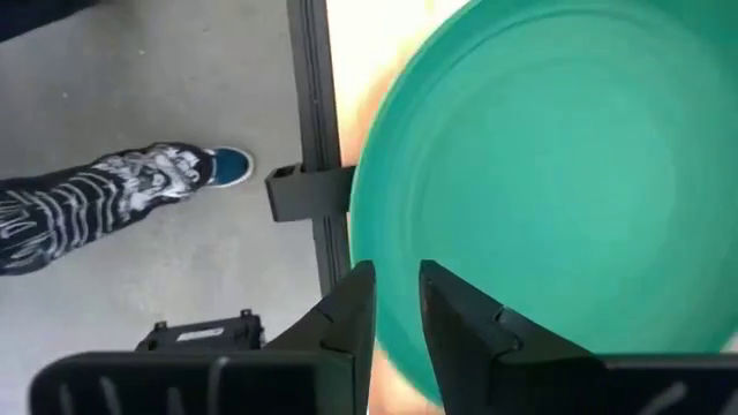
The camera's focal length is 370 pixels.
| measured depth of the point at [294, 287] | 98.6 cm |
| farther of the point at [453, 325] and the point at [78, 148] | the point at [78, 148] |
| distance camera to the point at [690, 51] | 18.5 cm |
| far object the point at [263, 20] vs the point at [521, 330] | the point at [263, 20] |
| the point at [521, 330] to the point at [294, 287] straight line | 96.4 cm |
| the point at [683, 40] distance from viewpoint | 18.4 cm |
